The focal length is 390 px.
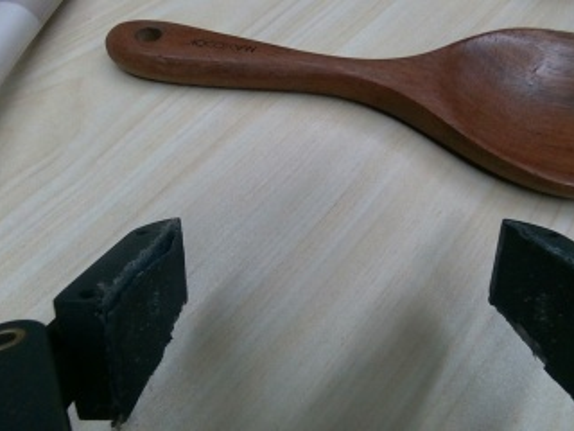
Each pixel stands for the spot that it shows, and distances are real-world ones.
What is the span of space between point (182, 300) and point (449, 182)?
9.9cm

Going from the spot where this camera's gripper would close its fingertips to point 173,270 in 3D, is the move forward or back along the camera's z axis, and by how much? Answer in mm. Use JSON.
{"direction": "back", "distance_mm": 28}

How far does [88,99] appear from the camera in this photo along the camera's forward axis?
0.494ft

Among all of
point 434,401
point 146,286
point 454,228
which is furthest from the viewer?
point 454,228

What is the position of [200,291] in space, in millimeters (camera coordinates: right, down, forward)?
(-26, 23, 118)

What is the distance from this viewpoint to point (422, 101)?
0.13 metres

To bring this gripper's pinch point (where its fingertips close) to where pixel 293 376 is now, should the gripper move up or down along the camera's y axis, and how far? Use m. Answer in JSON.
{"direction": "down", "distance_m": 0.037}

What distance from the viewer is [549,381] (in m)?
0.11

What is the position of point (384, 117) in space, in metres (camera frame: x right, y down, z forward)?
(0.038, -0.038, 0.148)

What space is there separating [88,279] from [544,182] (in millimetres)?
135

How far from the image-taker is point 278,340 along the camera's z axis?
11.2 cm

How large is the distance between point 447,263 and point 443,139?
0.04m

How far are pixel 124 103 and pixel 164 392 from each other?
0.342 ft

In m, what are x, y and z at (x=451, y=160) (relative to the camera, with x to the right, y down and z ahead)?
(0.060, -0.020, 0.140)

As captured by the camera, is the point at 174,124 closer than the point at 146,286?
No

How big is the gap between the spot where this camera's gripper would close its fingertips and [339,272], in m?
0.01

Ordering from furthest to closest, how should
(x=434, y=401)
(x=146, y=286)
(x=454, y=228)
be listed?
(x=454, y=228), (x=434, y=401), (x=146, y=286)

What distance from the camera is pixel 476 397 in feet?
0.34

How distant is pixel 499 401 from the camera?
0.342ft

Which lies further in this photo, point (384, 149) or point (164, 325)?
point (384, 149)

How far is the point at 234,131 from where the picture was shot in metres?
0.14

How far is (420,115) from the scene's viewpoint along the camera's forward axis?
5.39 inches

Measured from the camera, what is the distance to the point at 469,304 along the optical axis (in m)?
0.12

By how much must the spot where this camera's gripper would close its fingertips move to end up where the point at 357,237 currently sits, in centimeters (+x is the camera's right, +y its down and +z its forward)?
(0.8, 0.0, 1.3)

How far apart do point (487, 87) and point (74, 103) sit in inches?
6.08

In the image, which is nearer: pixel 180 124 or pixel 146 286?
pixel 146 286

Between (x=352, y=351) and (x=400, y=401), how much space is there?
0.02 metres
